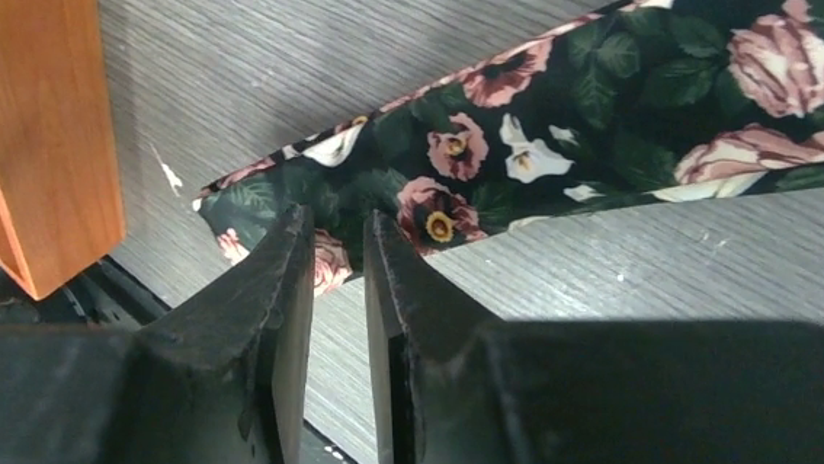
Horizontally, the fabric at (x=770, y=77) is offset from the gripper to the right.
